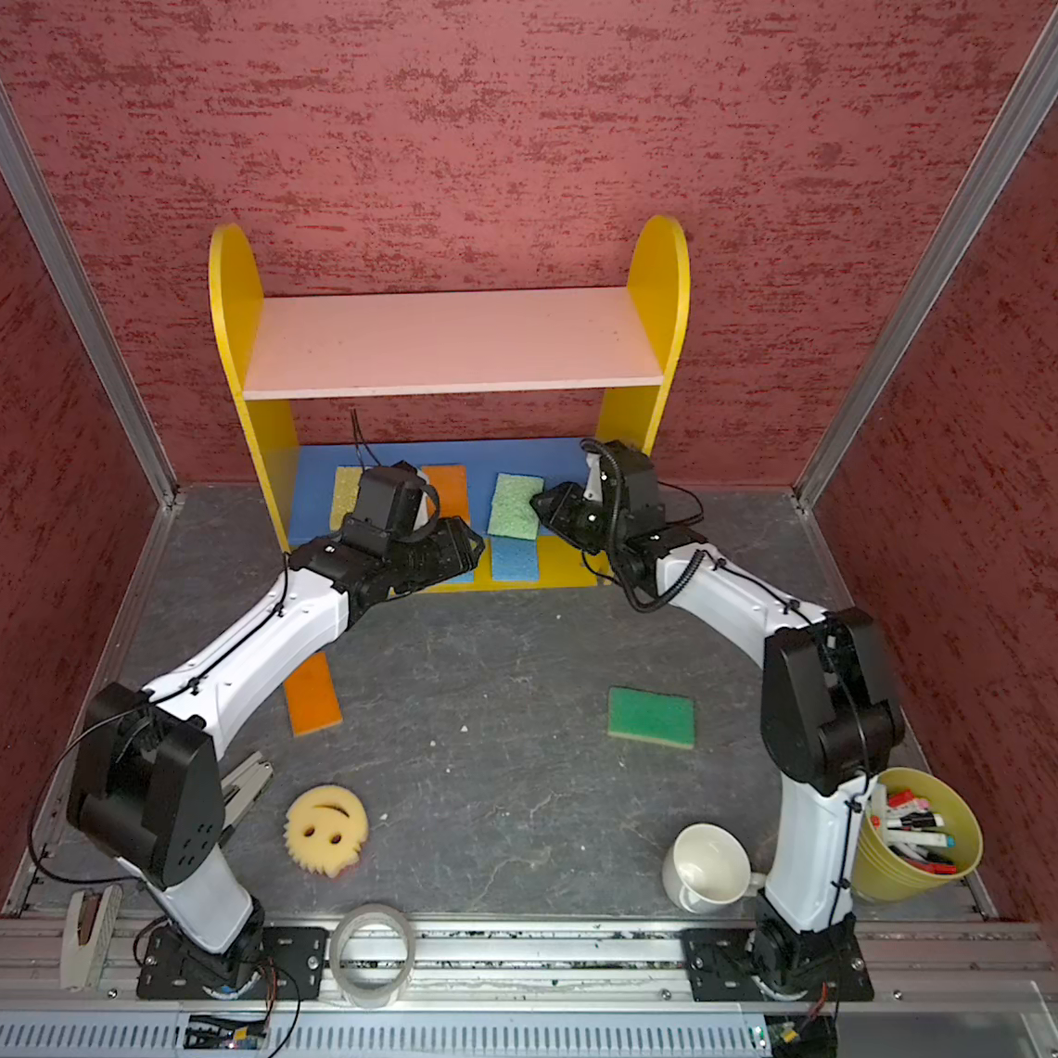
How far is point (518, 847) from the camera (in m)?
0.84
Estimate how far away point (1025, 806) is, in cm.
79.7
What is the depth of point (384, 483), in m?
0.65
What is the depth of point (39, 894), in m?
0.80
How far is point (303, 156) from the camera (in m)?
0.83
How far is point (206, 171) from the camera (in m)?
0.85
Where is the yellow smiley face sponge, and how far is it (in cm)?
(326, 826), 82.2 cm
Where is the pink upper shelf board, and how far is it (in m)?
(487, 340), 0.834 m
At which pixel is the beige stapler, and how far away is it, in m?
(90, 919), 0.757 m
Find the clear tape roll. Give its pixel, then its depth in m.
(374, 946), 0.775 m
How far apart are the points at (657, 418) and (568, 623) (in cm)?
36.1
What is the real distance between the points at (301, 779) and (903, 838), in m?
0.72
